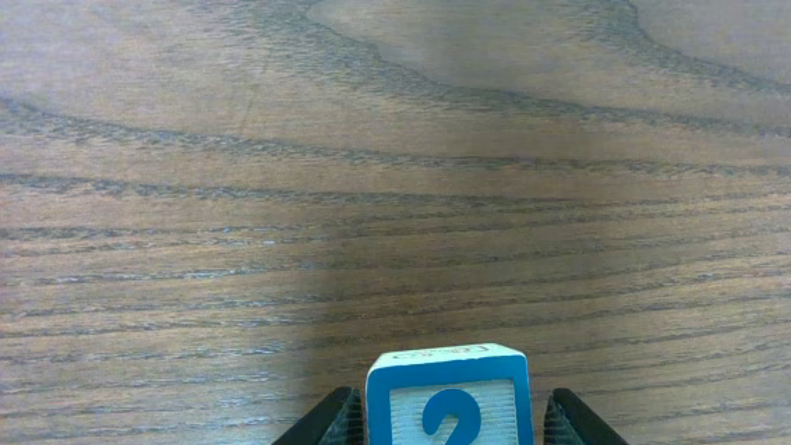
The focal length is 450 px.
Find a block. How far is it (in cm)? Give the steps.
Location: (448, 392)
Edges: (369, 431), (530, 421)
Size in the image = sqrt((530 - 369)^2 + (431 - 421)^2) = 161 px
Physical size ≈ 2.9 cm
Depth = focal length * physical size / size in the image = 450 * 2.9 / 161 = 8.1 cm
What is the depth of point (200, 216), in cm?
11.2
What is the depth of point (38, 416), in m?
0.103
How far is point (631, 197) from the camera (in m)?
0.123
